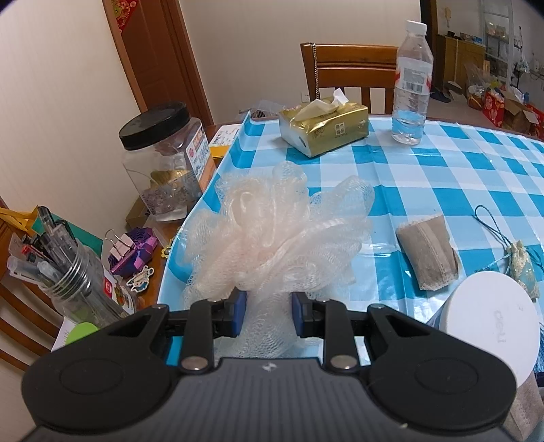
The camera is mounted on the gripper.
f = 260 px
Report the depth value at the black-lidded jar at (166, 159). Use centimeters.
26.0
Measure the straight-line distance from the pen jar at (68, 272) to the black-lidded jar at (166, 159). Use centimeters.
16.2
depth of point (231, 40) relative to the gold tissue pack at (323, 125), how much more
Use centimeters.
111.7
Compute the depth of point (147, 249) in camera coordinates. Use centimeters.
29.2
